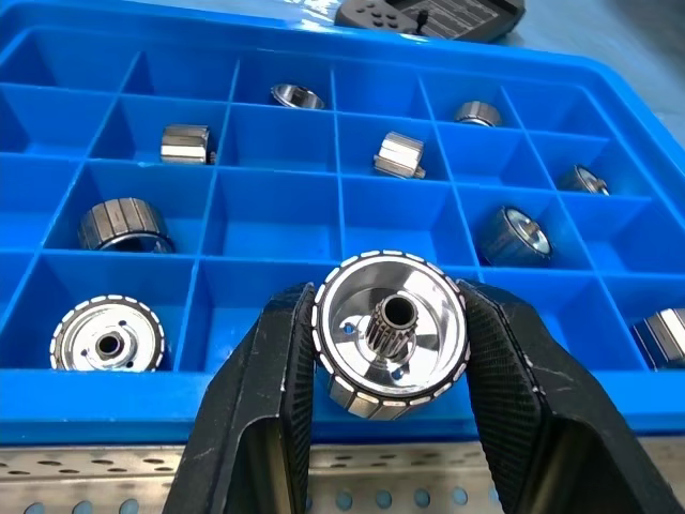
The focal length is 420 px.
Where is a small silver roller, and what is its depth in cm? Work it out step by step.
Position in the image: (476, 112)
Endpoints: (458, 110), (500, 116)
Size in the image = √((500 − 458)² + (116 − 110)²) = 42 px
Physical size ≈ 2.3 cm
Distance = focal length × physical size ÷ size in the image = 420 × 2.3 ÷ 42 = 23.0 cm
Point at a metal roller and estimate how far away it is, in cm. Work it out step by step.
Position in the image: (389, 320)
Endpoints: (381, 252), (399, 415)
Size in the image = √((399 − 381)² + (415 − 252)²) = 164 px
Physical size ≈ 3.6 cm
Distance = focal length × physical size ÷ size in the image = 420 × 3.6 ÷ 164 = 9.2 cm
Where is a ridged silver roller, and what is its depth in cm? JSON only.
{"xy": [122, 224], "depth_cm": 15.3}
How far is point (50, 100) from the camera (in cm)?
18.7
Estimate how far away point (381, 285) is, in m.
0.099
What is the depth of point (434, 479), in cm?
13.6
